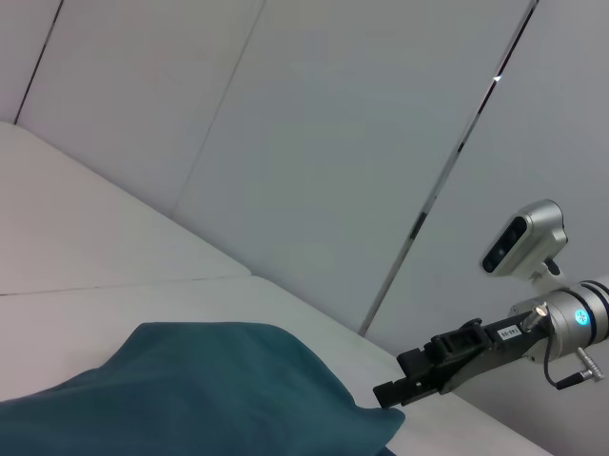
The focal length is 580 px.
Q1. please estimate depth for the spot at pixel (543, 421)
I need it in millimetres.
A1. The z-distance from the camera to the spot at pixel (543, 421) is 770 mm.

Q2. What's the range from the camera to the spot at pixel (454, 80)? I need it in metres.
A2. In camera coordinates, the spot at pixel (454, 80) has a depth of 0.819 m.

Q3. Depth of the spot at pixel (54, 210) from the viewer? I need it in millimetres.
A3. In camera coordinates, the spot at pixel (54, 210) has a depth of 745 mm.

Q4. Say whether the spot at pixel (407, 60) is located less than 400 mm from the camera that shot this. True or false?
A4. False

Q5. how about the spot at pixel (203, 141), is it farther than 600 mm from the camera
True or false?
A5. True

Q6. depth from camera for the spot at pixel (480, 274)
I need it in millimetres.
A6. Looking through the camera, the spot at pixel (480, 274) is about 803 mm away.

